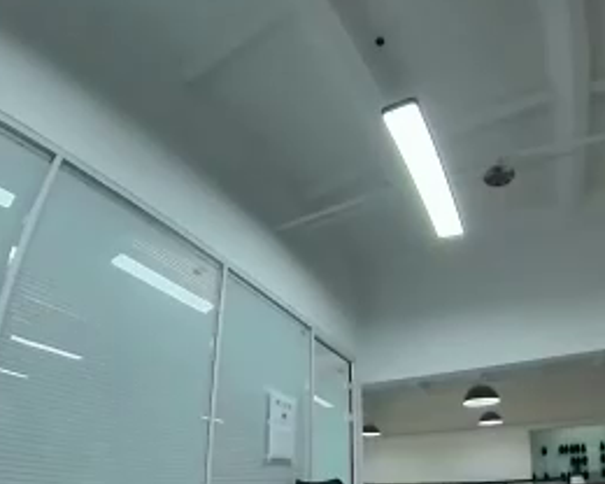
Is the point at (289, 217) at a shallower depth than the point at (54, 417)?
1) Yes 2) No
2
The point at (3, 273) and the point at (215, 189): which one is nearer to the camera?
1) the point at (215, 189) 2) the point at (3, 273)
2
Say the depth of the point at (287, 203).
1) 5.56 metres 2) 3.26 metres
2
